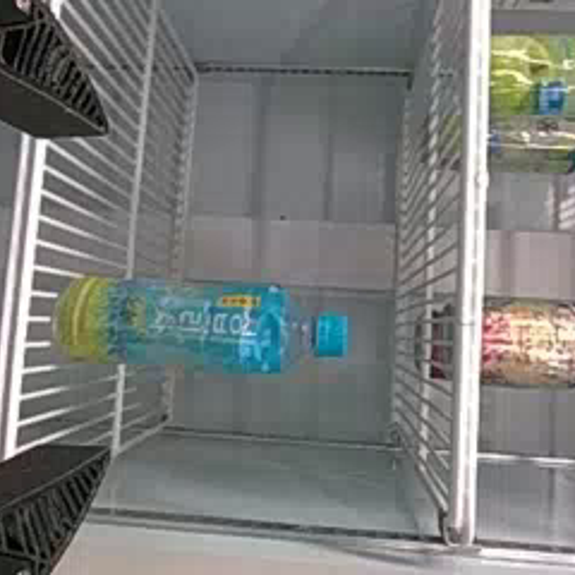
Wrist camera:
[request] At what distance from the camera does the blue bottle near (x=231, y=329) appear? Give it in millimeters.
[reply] The camera sees the blue bottle near (x=231, y=329) at a depth of 359mm.
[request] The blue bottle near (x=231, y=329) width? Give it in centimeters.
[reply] The span of the blue bottle near (x=231, y=329) from edge to edge is 6cm.
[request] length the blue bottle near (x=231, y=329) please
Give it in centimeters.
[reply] The object referred to as the blue bottle near (x=231, y=329) is roughly 21cm long.
